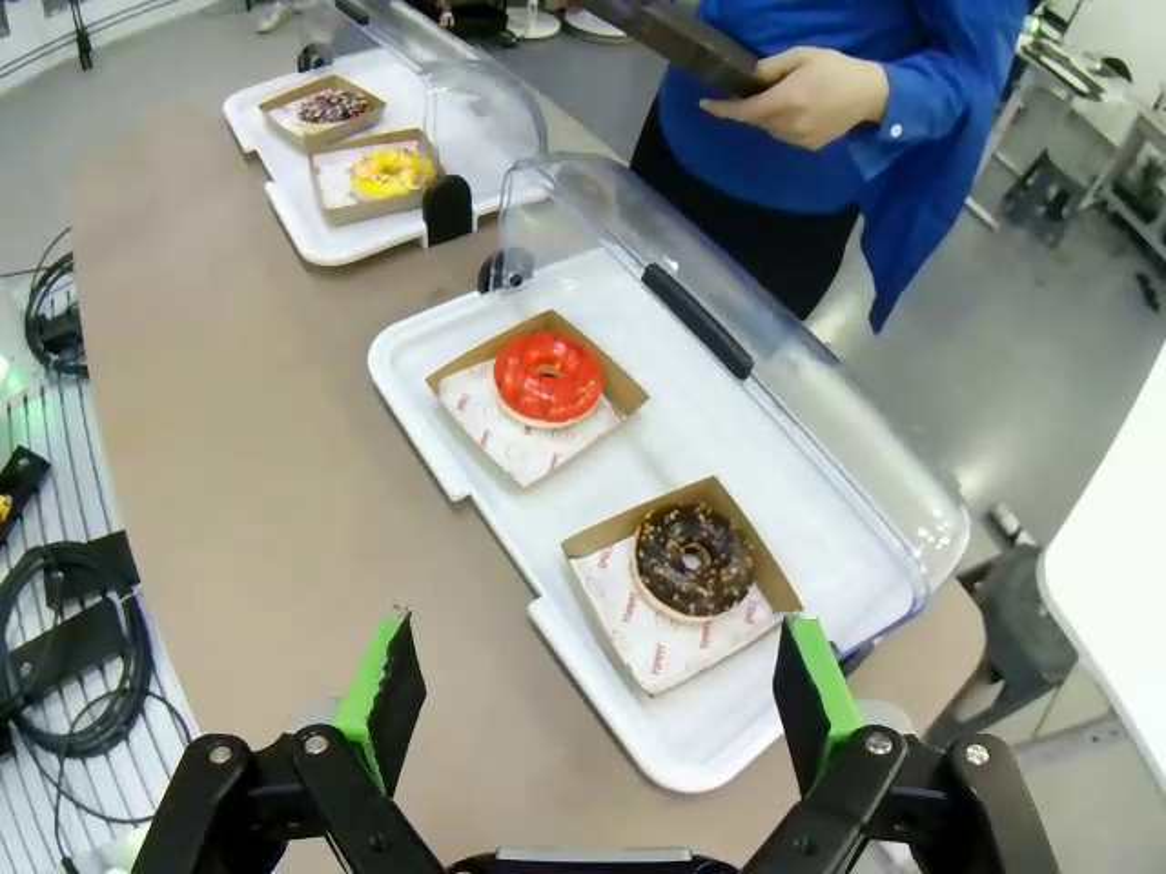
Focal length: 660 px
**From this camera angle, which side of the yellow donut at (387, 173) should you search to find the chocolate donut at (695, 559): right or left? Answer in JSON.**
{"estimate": "right"}

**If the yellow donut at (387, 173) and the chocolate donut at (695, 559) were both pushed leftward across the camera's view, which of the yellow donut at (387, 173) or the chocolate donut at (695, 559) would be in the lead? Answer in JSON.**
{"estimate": "the yellow donut"}

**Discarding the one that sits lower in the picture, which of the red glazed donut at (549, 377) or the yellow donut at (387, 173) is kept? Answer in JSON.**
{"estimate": "the yellow donut"}

